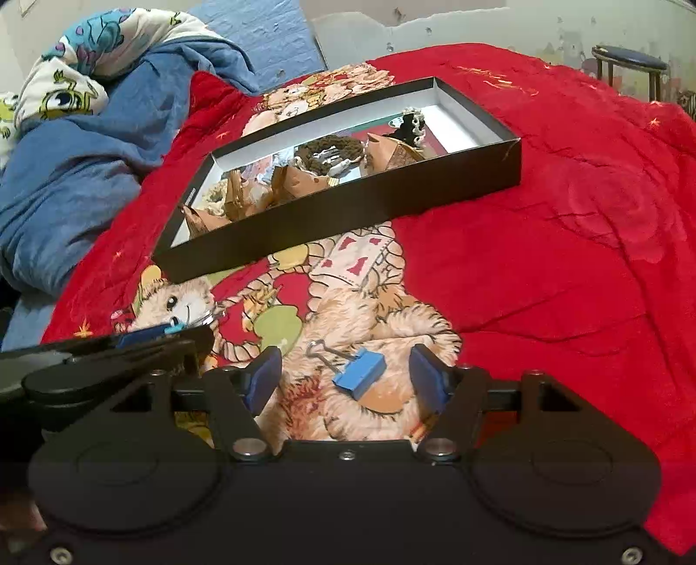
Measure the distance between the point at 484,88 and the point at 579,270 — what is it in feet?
1.098

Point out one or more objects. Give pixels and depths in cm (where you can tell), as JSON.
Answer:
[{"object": "rumpled blue blanket", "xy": [78, 173], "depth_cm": 40.2}, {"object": "blue brick-pattern panel", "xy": [270, 31], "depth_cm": 80.1}, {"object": "small round stool", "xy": [630, 59]}, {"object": "bed", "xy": [565, 243], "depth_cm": 17.2}]

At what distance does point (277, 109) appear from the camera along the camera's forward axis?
573mm

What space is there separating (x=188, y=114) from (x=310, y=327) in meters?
0.697

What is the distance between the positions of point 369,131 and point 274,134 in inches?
5.06

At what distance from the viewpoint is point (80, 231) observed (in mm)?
404

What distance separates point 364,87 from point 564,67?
392 mm

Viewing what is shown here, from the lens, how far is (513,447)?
5.1 cm

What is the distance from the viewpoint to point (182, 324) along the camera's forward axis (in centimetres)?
23.5

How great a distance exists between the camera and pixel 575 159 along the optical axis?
22.0 cm

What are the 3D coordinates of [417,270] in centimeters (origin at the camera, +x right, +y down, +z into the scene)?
(4.5, -0.2, 20.1)

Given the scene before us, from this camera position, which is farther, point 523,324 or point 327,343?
point 327,343

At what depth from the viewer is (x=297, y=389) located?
0.168 metres

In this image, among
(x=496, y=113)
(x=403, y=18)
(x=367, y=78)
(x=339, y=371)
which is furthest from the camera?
(x=403, y=18)

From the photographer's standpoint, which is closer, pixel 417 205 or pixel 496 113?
pixel 417 205

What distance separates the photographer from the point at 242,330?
0.213 meters

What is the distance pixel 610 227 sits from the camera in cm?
16.4

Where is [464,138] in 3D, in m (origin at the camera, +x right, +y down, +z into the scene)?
(0.119, -0.136, 0.292)
